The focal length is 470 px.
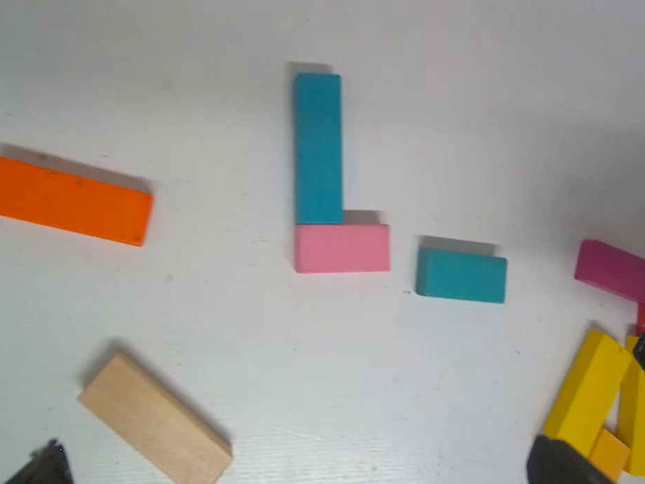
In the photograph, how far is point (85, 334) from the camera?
0.895 ft

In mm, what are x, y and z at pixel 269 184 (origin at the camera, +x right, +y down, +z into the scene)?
(-35, -35, 298)

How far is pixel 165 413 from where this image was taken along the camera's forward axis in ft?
0.892

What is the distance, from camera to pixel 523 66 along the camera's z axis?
34.6 cm

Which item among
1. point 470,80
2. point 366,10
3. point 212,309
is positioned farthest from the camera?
point 470,80

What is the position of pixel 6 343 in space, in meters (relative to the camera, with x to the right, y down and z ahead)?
(-0.178, 0.053, 0.262)

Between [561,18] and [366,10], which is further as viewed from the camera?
[561,18]

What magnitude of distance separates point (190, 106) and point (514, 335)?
26.6 cm

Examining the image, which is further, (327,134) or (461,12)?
(461,12)

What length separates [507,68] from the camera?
0.342m

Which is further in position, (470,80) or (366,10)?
(470,80)

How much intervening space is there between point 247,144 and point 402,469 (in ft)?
0.731

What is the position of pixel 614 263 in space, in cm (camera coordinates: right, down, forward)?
(21.1, 1.3, 34.8)

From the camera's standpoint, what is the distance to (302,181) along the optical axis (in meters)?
0.289

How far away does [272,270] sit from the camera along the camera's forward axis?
0.979ft

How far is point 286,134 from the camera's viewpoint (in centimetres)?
30.0

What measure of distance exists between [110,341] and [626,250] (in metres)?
0.374

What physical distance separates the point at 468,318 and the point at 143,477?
0.227m

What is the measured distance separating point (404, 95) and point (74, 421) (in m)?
0.281

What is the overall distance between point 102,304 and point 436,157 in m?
0.234

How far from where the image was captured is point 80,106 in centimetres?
26.9

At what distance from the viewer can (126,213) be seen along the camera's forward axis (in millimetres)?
264

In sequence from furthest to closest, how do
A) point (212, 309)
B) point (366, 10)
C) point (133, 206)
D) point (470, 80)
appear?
1. point (470, 80)
2. point (366, 10)
3. point (212, 309)
4. point (133, 206)
